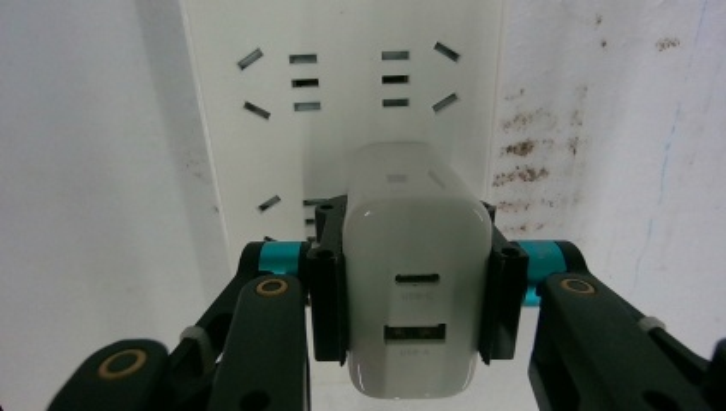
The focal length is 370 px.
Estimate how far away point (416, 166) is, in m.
0.08
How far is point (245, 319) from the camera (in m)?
0.06
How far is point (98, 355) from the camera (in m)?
0.06
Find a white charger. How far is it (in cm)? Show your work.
Location: (416, 226)
Edge pixels: (346, 270), (485, 270)
Apparent size = 485 - 346 = 139 px
True size ≈ 2.9 cm
Distance = focal length × true size / apparent size = 370 × 2.9 / 139 = 7.7 cm
